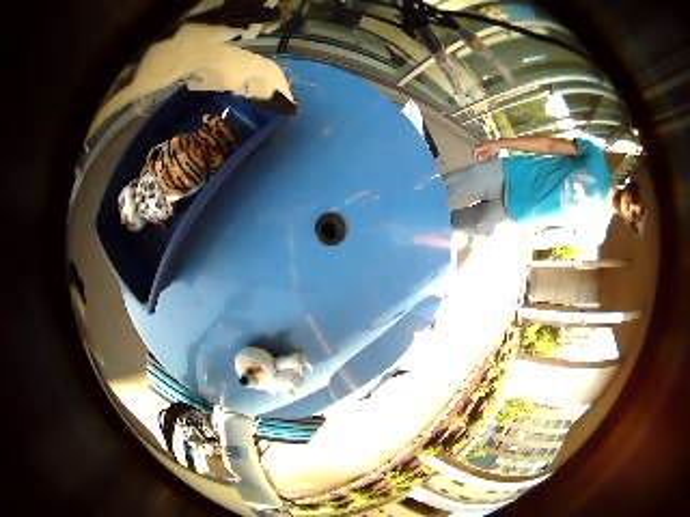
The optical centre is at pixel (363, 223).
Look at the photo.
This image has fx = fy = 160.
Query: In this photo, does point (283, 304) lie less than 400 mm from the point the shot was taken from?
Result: yes
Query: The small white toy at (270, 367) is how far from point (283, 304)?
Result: 124 mm
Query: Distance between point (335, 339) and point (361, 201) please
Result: 339 mm
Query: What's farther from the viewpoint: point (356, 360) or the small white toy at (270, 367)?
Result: point (356, 360)
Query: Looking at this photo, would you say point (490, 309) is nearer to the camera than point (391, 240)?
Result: no
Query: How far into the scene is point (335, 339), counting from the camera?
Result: 347 mm
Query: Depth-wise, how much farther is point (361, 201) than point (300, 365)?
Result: 157 mm
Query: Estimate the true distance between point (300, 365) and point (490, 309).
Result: 4372 mm
